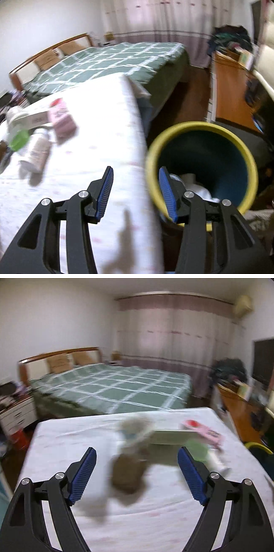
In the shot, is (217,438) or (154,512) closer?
(154,512)

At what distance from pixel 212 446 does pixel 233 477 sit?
101 millimetres

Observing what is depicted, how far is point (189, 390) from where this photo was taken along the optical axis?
1.309m

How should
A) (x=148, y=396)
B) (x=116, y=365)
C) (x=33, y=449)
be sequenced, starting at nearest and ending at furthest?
(x=33, y=449) → (x=148, y=396) → (x=116, y=365)

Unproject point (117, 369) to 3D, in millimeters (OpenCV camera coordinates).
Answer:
(-344, -812, 2193)

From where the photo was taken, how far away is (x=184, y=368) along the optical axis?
2.683m

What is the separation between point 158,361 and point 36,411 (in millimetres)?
2703

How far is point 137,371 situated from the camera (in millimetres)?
2016

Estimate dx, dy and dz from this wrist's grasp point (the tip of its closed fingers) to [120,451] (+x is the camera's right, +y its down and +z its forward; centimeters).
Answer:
(-3.7, 5.0, 16.5)

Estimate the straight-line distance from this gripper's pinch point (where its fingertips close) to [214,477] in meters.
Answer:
0.082

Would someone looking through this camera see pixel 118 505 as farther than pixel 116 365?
No

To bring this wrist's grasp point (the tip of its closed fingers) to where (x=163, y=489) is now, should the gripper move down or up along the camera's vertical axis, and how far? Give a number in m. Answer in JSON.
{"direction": "down", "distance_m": 0.102}

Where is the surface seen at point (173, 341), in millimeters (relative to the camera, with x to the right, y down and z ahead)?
(828, -1686, 2538)

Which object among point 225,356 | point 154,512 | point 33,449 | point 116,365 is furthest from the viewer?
point 116,365

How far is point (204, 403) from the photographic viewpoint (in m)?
2.516

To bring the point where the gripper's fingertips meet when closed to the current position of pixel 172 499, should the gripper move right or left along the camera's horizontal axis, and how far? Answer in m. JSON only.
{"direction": "right", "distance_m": 0.066}

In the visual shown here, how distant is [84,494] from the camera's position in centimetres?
19.0

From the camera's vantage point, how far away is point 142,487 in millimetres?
213

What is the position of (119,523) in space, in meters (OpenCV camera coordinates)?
(-0.026, 0.169, 0.147)

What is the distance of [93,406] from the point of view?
0.956 m

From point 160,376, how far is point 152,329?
170.1 cm

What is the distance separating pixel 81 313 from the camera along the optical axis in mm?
1926

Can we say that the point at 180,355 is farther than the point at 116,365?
No

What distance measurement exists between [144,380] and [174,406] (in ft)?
2.654

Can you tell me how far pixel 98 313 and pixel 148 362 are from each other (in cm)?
179.7

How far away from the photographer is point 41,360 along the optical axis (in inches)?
59.82

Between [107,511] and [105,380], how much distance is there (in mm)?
1569
